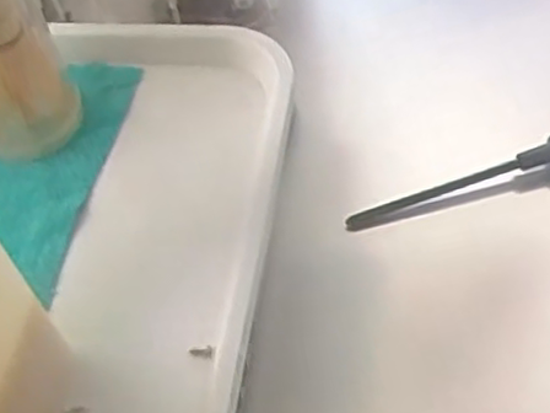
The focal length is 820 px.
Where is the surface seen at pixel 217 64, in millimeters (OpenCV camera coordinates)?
(-33, -83, 477)

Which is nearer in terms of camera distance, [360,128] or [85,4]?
[85,4]

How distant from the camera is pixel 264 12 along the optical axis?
0.50 m

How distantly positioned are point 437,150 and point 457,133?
25mm

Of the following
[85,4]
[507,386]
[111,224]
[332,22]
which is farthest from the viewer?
[507,386]

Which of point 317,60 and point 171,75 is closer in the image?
point 171,75

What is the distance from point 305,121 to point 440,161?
0.467ft

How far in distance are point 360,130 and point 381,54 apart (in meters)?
0.08

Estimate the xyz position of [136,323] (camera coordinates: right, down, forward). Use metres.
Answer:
(-0.063, 0.054, 0.382)

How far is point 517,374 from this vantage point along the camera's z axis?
764mm

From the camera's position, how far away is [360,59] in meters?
0.72

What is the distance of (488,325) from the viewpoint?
0.77 metres

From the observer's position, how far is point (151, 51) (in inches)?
18.82

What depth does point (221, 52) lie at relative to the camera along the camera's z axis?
473 millimetres

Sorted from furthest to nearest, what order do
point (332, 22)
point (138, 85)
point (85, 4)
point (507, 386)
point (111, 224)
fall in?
point (507, 386) → point (332, 22) → point (85, 4) → point (138, 85) → point (111, 224)

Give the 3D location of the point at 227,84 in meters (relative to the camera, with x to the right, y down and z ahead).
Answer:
(-0.027, -0.070, 0.471)

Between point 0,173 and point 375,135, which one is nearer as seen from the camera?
point 0,173

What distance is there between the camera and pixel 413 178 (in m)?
0.80

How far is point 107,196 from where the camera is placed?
425mm

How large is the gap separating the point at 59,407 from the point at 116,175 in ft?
0.43

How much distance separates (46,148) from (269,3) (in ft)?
0.53

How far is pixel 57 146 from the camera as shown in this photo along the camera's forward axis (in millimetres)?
445

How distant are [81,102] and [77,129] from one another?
19 mm
